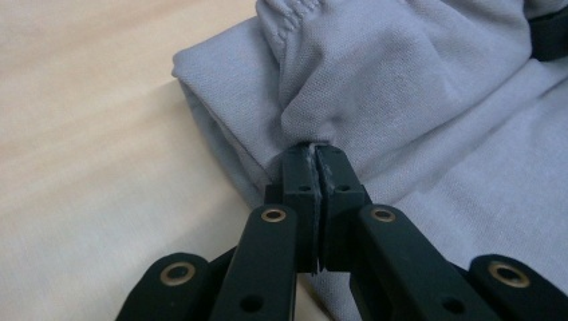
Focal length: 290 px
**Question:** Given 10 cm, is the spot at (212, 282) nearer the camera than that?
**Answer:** Yes

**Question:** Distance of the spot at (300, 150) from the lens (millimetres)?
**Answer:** 103 mm

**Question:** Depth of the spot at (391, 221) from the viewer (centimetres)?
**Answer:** 7.0 cm

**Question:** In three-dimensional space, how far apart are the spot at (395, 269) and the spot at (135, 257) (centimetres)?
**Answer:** 11.6 cm

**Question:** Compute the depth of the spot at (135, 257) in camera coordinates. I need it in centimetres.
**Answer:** 12.8 cm

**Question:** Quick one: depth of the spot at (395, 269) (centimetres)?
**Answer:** 5.5 cm

